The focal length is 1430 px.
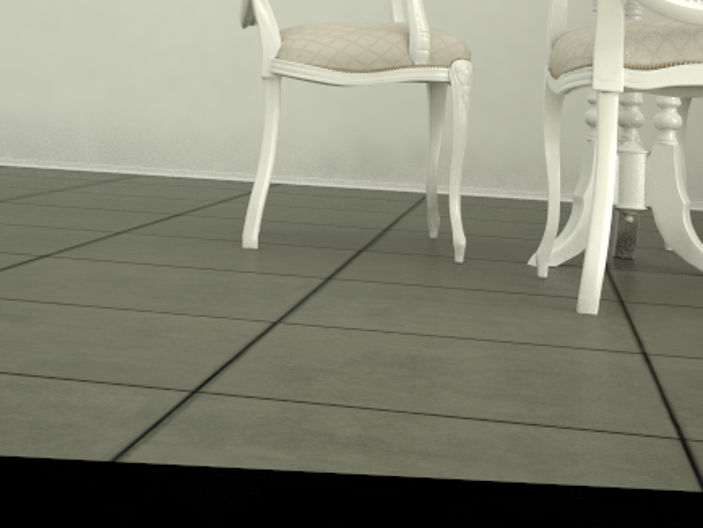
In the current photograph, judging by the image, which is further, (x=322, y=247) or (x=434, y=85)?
(x=434, y=85)

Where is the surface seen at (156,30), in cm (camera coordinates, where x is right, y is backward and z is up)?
(-83, -603, 98)

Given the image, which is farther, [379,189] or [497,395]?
[379,189]

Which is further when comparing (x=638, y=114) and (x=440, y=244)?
(x=440, y=244)

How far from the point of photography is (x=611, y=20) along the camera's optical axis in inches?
106

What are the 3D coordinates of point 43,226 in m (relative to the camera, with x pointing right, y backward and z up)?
(-0.80, -3.71, 0.09)

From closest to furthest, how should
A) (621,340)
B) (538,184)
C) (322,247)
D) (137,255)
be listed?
(621,340) < (137,255) < (322,247) < (538,184)

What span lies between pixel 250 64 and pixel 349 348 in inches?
154

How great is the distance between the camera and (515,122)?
5880mm

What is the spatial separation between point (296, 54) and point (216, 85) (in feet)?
8.67

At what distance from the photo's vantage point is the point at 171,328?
2.29 metres

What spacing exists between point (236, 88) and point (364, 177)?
0.65m

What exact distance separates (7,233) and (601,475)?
223cm

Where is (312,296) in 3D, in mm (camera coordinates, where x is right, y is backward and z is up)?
(-74, -2748, -60)

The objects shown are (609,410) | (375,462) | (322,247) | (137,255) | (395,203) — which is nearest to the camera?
(375,462)

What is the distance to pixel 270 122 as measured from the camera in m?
3.49

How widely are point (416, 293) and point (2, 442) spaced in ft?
4.76

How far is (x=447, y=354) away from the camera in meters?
2.22

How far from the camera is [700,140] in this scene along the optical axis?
5.80 meters

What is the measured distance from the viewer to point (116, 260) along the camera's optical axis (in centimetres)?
310

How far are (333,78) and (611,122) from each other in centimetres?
86

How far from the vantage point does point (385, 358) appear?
2.16 metres

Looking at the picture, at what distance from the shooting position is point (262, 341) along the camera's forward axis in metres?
2.23
